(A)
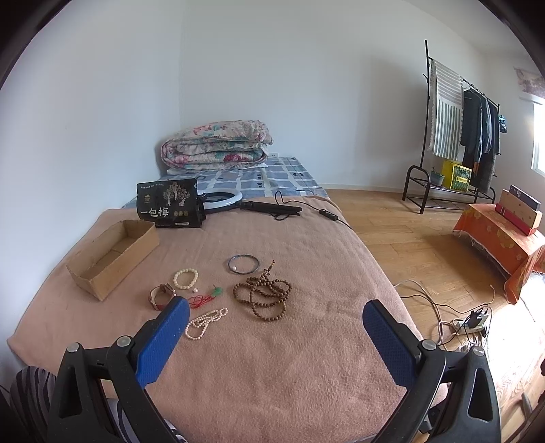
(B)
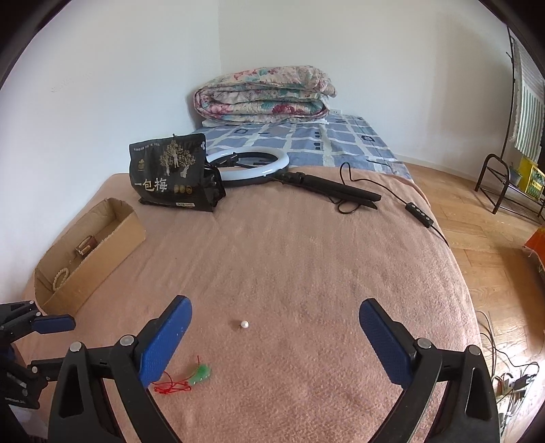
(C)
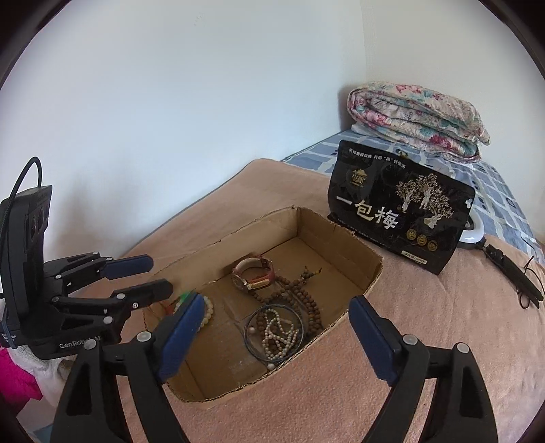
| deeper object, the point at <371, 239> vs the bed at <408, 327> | point at <371, 239> |
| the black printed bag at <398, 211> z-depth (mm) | 281 |
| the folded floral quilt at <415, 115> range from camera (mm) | 683 |
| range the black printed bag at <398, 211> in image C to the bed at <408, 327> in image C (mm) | 171 |
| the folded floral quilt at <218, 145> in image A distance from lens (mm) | 1233 |
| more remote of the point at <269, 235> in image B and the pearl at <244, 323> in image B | point at <269, 235> in image B |
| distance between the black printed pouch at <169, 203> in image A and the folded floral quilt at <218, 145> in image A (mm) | 801 |
